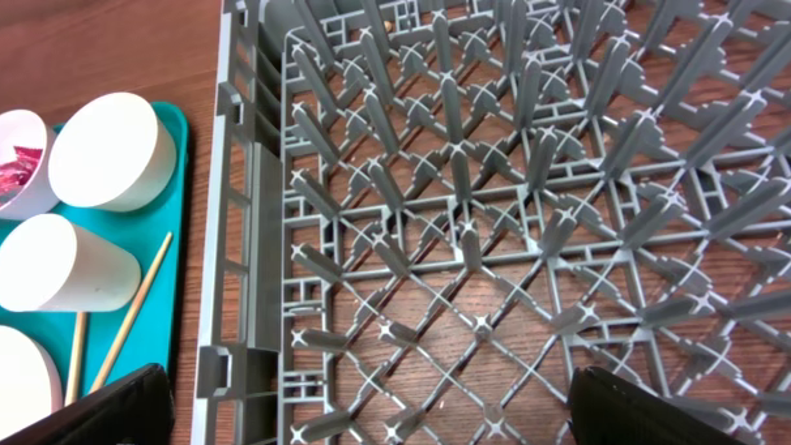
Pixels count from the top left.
- The gripper tips — how far from the grey rack at (480,196)?
- Approx. 255 millimeters
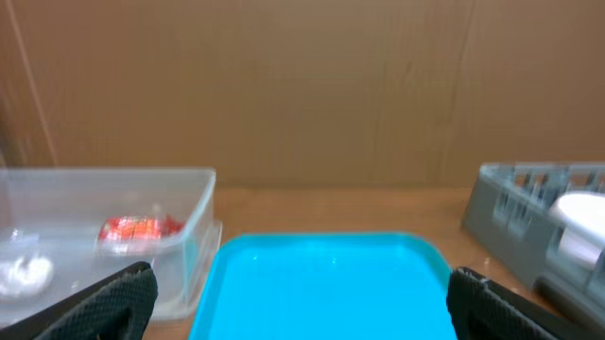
- The gripper tips — how far from the teal tray at (321,282)?
- Approx. 303 millimeters
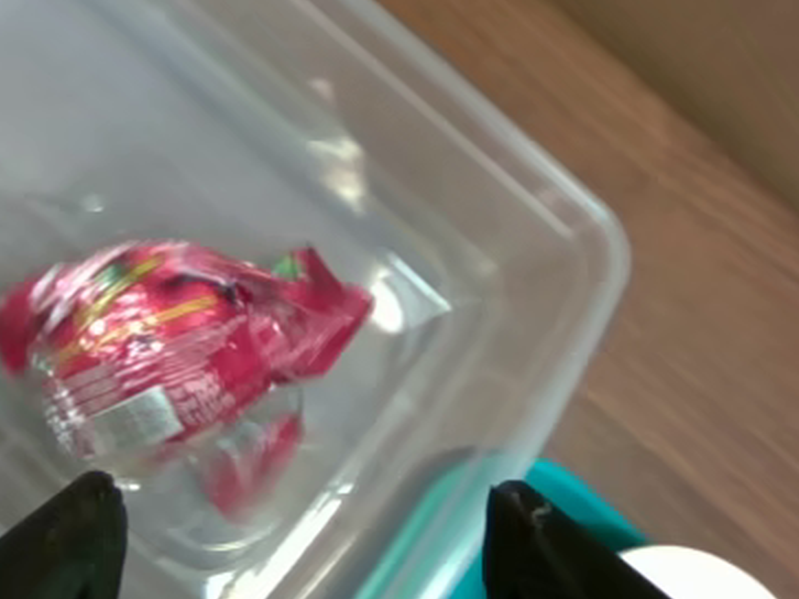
- The gripper tips — how far from the red snack wrapper at (179,338)?
- Approx. 161 millimeters
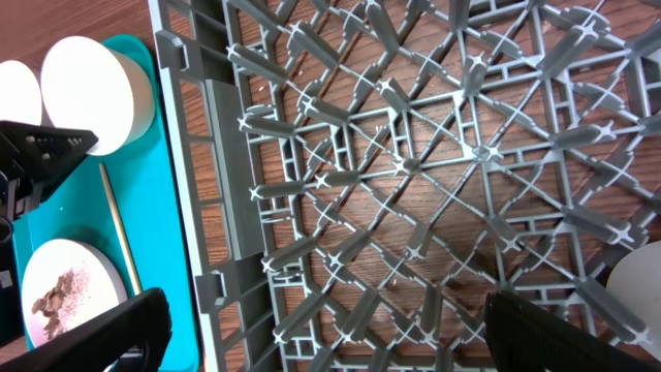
- The gripper tips — how far from the grey dish rack at (414,164)?
- Approx. 189 millimeters
